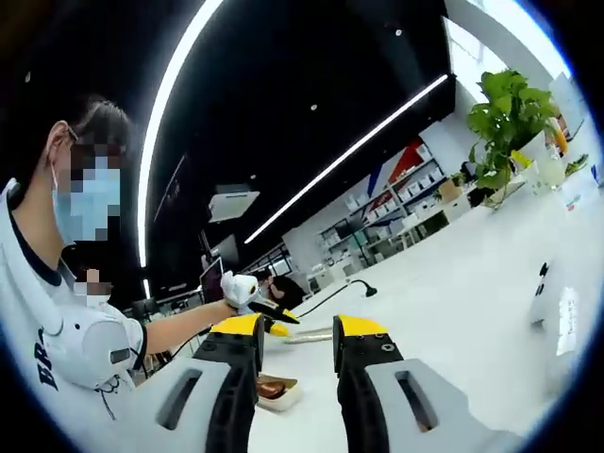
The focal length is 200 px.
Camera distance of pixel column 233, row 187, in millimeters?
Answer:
I'd estimate 3236 millimeters.
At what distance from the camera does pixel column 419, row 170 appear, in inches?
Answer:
It's about 160.3 inches away.
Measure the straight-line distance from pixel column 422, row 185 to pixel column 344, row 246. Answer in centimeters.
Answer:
Somewhere around 263.3 centimeters.
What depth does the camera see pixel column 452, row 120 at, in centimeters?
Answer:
326.1 centimeters or so.
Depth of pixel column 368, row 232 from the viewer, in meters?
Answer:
Roughly 5.153 meters.
